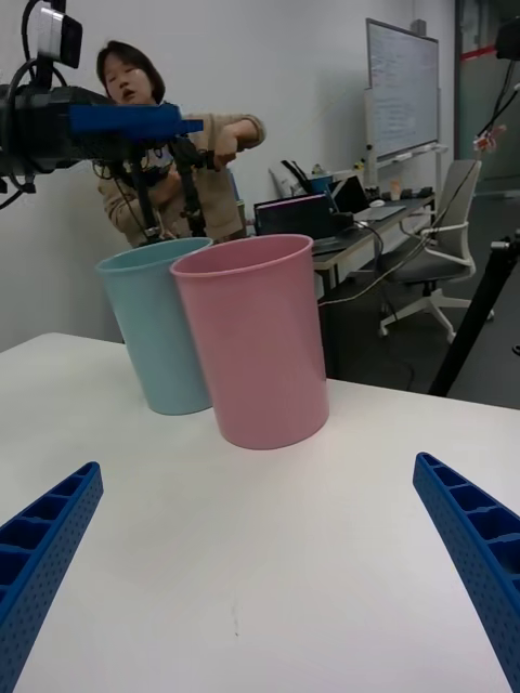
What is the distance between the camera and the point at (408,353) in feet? 7.5 ft.
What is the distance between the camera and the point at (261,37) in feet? 7.5 ft.
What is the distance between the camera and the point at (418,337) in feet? 7.9 ft.
